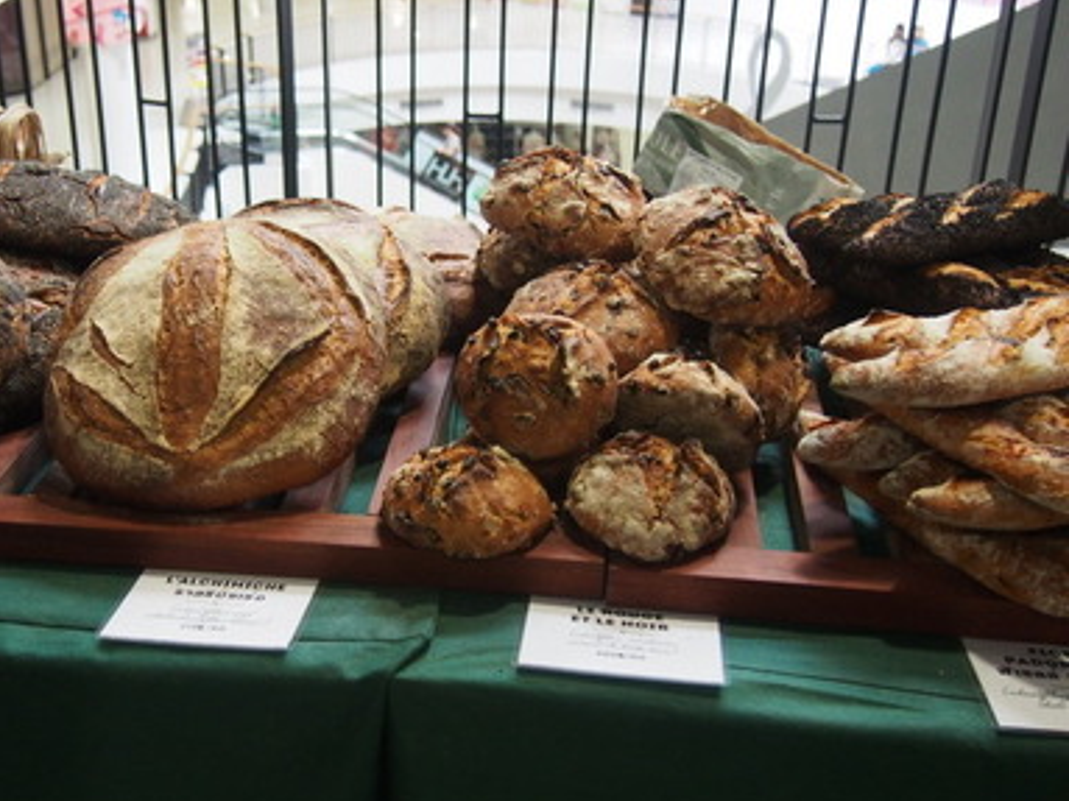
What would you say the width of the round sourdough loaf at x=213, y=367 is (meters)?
0.26 meters
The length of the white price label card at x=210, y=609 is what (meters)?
0.14 meters
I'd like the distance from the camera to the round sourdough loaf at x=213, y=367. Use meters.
1.22 meters
